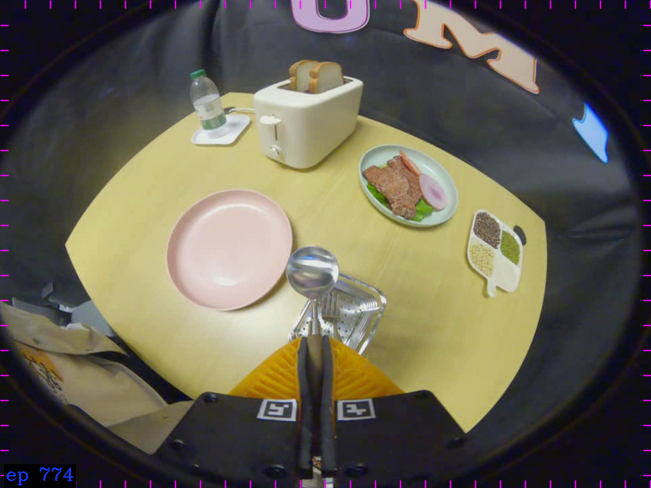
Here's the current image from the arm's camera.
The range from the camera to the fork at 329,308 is 0.292 meters.
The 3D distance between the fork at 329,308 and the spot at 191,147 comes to 0.529 meters.
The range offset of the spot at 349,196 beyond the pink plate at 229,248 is 0.057 meters.
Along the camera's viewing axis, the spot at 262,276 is 0.306 meters out.
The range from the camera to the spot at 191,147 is 0.431 meters.
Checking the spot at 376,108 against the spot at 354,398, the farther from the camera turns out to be the spot at 376,108.
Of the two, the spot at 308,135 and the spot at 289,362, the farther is the spot at 308,135.
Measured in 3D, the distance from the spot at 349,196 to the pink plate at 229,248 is 0.226 meters.
